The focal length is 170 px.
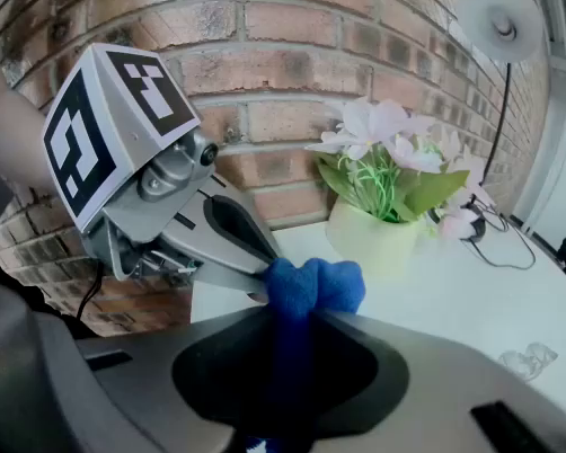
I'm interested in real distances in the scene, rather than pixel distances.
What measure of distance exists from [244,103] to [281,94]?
0.045m

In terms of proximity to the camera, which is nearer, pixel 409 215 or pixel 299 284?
pixel 299 284

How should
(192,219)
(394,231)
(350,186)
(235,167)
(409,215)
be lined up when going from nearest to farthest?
(192,219)
(409,215)
(394,231)
(350,186)
(235,167)

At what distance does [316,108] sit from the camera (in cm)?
18.6

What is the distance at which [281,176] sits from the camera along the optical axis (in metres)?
0.231

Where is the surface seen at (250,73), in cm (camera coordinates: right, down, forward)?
(-3.8, -16.8, 14.6)

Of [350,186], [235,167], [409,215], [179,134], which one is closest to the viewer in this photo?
[179,134]

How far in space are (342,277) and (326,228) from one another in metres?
0.171

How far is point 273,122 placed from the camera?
186mm

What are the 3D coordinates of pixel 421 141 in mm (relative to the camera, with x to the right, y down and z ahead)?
(150, -93, 139)

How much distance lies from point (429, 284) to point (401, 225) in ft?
0.349

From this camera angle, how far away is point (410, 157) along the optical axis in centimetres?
13.6

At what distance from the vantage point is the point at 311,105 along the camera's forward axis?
0.182 meters

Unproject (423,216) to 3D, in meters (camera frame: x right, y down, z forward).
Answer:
(0.170, -0.010, 0.168)

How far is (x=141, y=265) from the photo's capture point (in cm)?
11.2

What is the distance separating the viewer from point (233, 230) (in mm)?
148

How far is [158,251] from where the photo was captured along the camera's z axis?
100 millimetres

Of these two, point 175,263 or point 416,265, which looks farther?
point 416,265

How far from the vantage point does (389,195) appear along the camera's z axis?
16.1cm

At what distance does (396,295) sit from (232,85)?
1.017 ft

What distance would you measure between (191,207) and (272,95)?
0.161 metres

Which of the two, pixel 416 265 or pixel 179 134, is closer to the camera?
pixel 179 134

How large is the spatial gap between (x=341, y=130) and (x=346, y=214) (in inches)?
4.00
